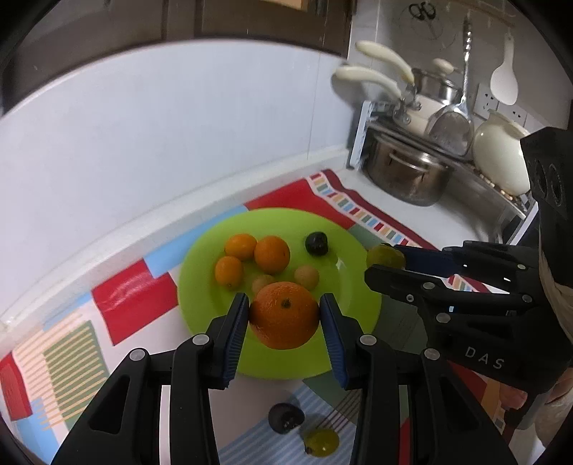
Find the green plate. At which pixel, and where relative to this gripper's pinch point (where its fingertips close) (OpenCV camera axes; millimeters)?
[358,286], offset (82, 14, 99)

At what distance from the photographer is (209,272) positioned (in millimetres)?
230

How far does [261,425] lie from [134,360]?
0.14m

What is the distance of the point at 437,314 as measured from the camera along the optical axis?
0.262ft

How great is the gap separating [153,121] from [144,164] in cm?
4.8

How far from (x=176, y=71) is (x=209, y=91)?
1.88 inches

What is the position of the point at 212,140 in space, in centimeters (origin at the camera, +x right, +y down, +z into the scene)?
(-8.6, -12.3, 23.4)

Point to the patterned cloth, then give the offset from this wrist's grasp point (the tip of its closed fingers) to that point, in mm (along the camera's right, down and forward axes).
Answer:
(136, 300), offset (-165, 31, 70)

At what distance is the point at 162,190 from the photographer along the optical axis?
0.737 feet

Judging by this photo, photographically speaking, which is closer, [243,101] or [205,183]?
[243,101]

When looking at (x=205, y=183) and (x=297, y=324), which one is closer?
(x=297, y=324)

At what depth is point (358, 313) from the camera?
0.673ft

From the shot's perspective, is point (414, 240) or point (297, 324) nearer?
point (297, 324)

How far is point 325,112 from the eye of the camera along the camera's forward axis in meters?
0.34

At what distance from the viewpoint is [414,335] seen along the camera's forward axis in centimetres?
20.0

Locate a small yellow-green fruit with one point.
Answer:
[321,442]

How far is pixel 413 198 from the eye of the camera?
1.248 ft

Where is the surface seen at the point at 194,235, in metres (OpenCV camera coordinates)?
(-0.114, -0.009, 0.263)

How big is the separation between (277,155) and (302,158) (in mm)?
62

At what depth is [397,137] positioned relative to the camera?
0.34m
